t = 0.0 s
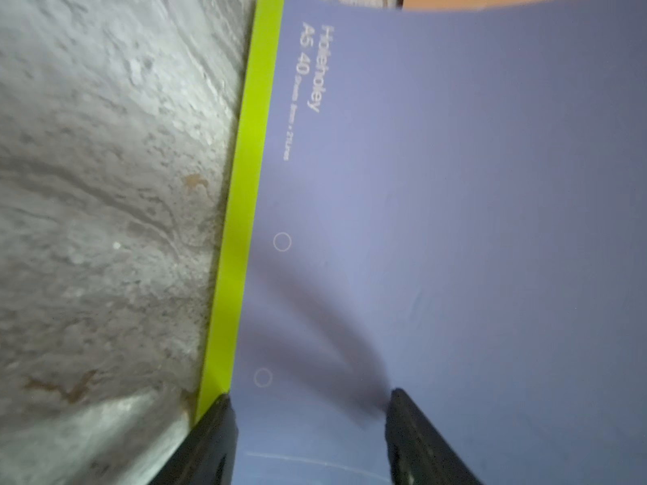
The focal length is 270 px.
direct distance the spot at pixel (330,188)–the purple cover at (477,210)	5 centimetres
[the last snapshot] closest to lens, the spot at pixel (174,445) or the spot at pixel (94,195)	The spot at pixel (94,195)
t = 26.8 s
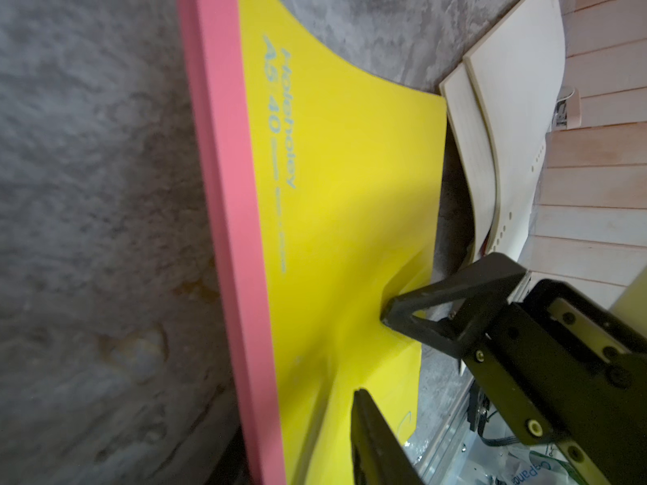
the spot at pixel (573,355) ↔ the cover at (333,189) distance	14 centimetres
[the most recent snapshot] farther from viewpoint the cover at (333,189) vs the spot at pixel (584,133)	The spot at pixel (584,133)
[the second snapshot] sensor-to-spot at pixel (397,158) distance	13 centimetres
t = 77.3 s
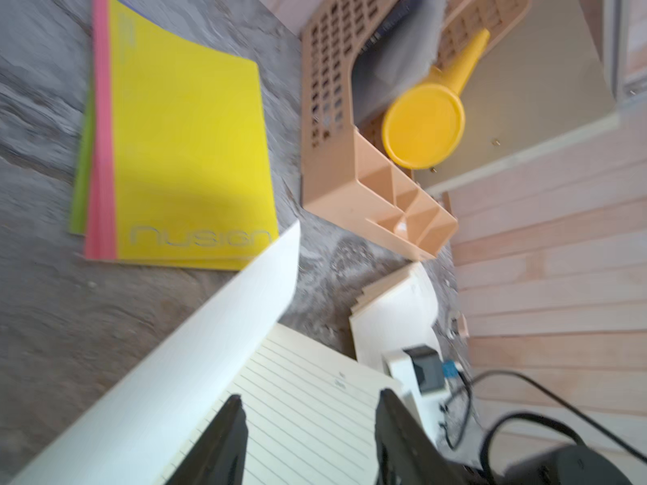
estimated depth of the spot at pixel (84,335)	17 centimetres
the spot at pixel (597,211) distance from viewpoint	62 centimetres
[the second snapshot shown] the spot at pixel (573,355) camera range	13 centimetres
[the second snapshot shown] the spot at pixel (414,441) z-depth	22 centimetres
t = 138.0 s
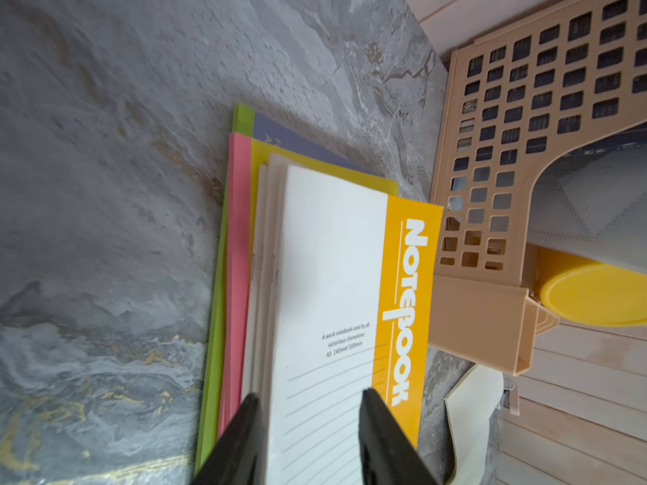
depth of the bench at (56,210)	10 centimetres
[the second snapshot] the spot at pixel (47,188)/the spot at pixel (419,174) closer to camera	The spot at pixel (47,188)
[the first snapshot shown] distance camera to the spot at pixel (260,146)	10 centimetres
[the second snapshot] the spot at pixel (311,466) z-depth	11 centimetres
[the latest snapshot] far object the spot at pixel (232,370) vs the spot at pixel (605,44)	The spot at pixel (605,44)
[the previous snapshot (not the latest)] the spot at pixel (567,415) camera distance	59 centimetres
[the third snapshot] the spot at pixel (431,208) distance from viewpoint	49 centimetres
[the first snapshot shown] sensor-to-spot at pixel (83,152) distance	6 centimetres
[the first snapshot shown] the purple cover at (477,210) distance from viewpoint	10 centimetres
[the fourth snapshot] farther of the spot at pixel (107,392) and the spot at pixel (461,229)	The spot at pixel (461,229)
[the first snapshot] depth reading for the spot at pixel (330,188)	10 centimetres
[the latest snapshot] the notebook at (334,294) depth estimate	14 centimetres
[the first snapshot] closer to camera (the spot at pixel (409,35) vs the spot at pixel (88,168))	The spot at pixel (88,168)
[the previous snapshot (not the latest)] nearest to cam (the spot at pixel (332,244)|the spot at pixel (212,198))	The spot at pixel (212,198)
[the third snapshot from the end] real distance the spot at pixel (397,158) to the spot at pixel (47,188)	12 centimetres
